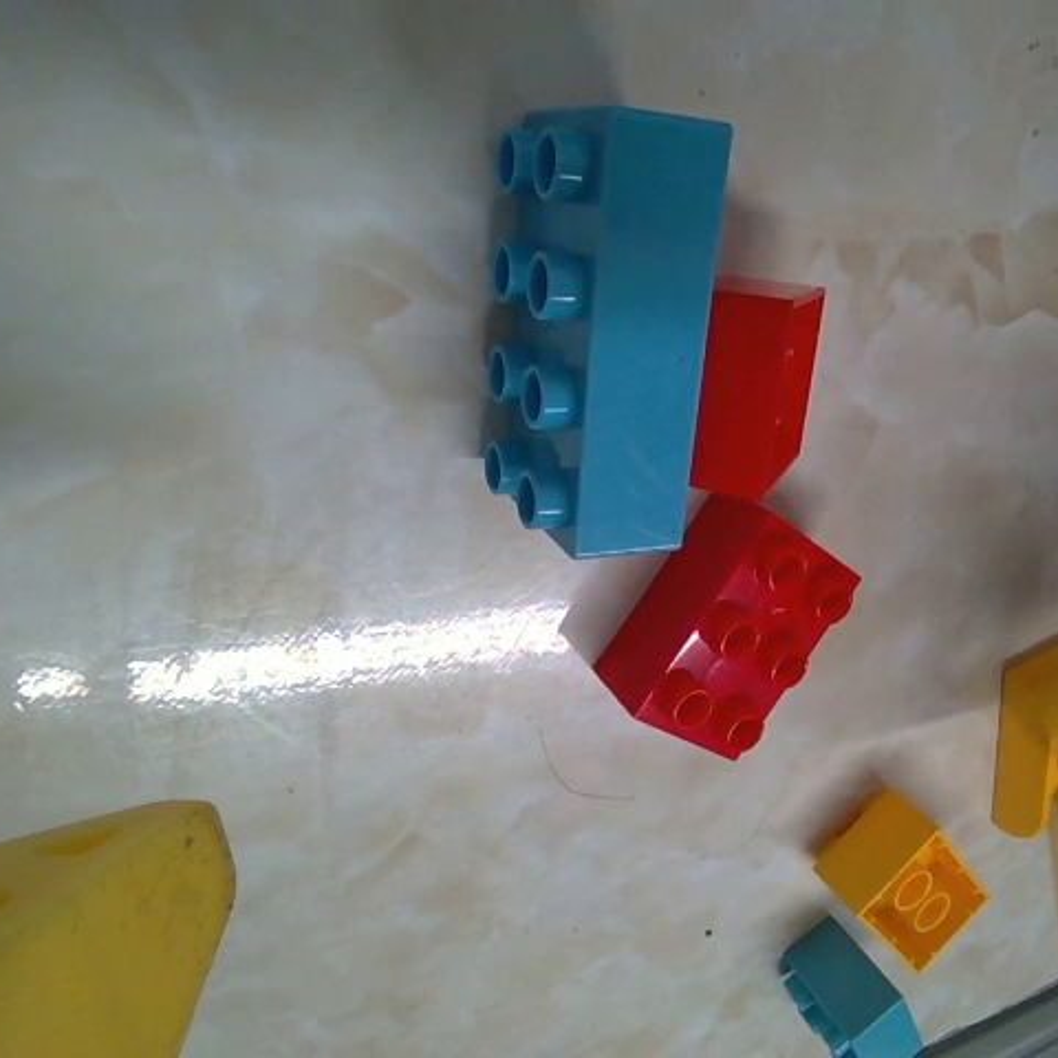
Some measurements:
Can you estimate how wide the red lego at x=737, y=611 actually is? (Unit: centimetres) Tell me briefly.
Answer: Best guess: 4 centimeters.
How long is the long blue lego at x=605, y=274? (Unit: centimetres) Tell me briefly.
Answer: About 6 centimeters.
What is the distance between the camera and the long blue lego at x=605, y=274? (Unit: centimetres) Tell me briefly.
Answer: About 12 centimeters from the camera.
